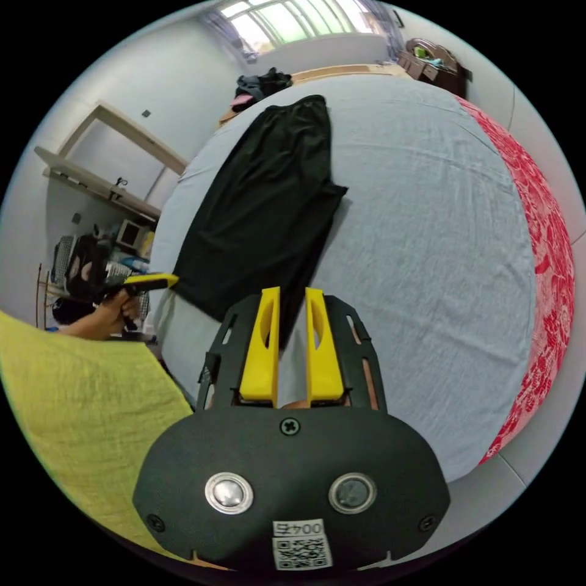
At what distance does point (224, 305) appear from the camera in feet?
1.088

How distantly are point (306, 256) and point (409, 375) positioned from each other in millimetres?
242

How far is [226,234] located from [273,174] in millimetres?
182

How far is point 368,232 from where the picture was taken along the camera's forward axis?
0.252 metres

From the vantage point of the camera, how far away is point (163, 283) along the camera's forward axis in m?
0.385

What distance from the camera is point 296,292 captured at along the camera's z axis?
0.898ft

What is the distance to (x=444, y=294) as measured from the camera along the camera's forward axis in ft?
0.636

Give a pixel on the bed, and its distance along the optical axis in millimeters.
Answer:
[427,244], 213 millimeters

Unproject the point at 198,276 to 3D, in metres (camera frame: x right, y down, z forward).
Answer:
(-0.239, -0.053, 0.381)

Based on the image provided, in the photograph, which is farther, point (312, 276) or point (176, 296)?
point (176, 296)

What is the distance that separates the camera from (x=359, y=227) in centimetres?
25.9

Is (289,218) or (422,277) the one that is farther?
(289,218)

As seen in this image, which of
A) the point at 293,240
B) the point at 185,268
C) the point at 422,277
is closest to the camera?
the point at 422,277

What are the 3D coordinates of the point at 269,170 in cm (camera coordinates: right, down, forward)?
(-6.3, -31.0, 34.8)

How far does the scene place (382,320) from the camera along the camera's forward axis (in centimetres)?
22.5

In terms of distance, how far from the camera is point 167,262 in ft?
1.567

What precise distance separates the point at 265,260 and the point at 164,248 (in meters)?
0.489

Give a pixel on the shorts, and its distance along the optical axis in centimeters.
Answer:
(268, 202), 33.4 centimeters

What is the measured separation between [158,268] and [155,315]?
17.8 cm
